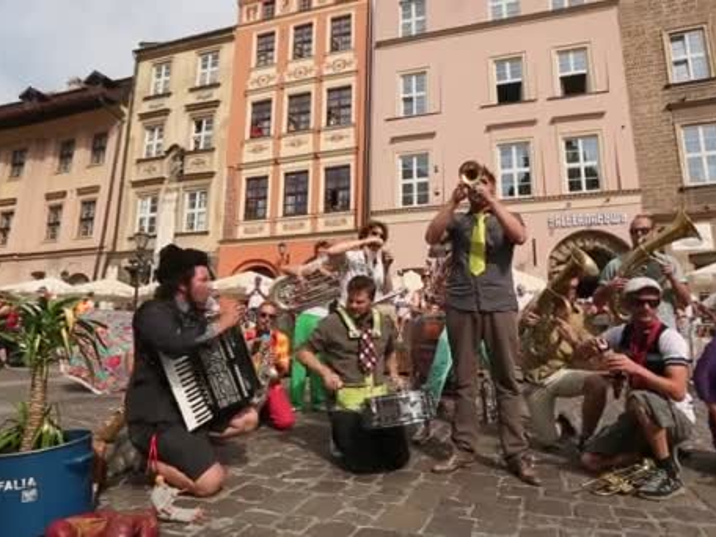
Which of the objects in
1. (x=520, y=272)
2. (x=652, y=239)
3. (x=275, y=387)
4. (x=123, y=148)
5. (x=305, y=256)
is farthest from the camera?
(x=123, y=148)

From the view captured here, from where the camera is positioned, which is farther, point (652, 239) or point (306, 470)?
point (652, 239)

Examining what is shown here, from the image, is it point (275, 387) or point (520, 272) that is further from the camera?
point (520, 272)

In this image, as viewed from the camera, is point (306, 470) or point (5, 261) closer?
point (306, 470)

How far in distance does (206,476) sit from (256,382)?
72cm

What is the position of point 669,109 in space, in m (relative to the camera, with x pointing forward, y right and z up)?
(14.07, 9.88, 5.05)

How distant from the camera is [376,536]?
2.30 m

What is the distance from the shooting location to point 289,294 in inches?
238

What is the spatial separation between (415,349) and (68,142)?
959 inches

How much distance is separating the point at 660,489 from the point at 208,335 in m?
2.87

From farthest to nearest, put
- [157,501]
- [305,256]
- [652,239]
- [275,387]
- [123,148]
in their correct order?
[123,148] → [305,256] → [275,387] → [652,239] → [157,501]

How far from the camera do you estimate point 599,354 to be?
3.15 metres

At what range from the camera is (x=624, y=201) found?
13.9 metres

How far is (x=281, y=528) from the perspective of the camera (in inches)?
95.8

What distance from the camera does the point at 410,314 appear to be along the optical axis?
6.18 m

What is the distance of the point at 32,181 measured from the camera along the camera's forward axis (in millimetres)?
23581

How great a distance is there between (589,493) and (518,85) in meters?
16.3

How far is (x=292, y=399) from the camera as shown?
608cm

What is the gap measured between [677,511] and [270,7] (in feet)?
77.2

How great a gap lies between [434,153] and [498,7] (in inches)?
245

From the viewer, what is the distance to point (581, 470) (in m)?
3.25

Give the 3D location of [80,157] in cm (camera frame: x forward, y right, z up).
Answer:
(2282, -1275, 513)

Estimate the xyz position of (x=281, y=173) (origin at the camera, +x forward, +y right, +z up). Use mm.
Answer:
(19110, -3008, 3814)
